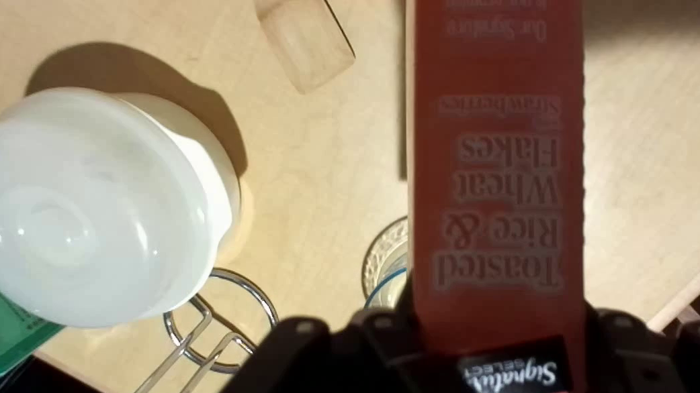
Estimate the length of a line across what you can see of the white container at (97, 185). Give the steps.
Actual span ≈ 18.8 cm
Edges: (98, 92), (98, 326)
Span in the image = 326 - 92 = 234 px
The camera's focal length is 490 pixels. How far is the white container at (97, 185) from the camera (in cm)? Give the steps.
Depth = focal length * actual span / span in the image = 490 * 18.8 / 234 = 39.4 cm
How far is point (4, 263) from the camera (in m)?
0.389
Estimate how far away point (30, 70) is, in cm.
47.5
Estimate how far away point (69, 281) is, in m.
0.390
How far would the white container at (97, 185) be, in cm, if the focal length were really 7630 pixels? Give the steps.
Depth = focal length * actual span / span in the image = 7630 * 18.8 / 234 = 613.0 cm
